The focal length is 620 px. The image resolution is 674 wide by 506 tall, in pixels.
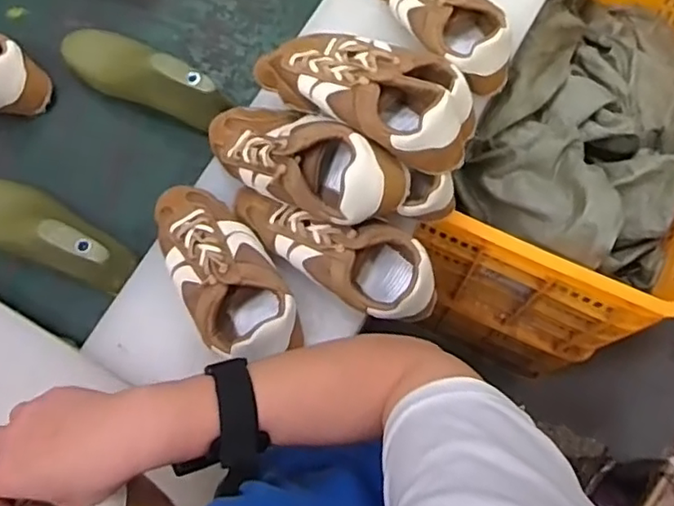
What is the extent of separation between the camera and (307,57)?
629 mm

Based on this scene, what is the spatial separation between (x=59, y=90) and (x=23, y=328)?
325 millimetres

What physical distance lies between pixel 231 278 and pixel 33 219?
0.239 metres

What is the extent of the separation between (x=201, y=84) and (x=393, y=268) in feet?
1.006

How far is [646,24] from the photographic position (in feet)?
3.506

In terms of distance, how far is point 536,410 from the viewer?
4.911ft

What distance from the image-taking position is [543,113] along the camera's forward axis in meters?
0.890

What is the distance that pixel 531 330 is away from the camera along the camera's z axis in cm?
109.8

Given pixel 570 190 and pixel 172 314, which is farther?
pixel 570 190

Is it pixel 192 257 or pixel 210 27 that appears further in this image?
pixel 210 27

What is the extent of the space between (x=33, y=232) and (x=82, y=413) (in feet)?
1.162

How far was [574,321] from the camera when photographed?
3.130ft

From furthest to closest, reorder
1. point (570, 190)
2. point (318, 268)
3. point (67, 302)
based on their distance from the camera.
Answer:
point (570, 190), point (67, 302), point (318, 268)

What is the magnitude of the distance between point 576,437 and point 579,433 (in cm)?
6.4

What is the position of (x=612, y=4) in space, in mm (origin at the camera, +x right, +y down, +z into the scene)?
(479, -432, 1083)

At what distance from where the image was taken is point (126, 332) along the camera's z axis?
0.657 metres

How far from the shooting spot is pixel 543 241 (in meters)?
0.823

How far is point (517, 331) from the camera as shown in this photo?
3.676 feet

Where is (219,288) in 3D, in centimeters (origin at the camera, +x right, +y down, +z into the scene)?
(-11.5, 3.5, 60.9)

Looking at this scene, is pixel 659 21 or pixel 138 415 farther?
pixel 659 21

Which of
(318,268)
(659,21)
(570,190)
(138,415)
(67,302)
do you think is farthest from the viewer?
(659,21)

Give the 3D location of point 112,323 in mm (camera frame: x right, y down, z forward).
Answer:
(-238, 75, 660)

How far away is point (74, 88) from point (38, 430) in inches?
22.35
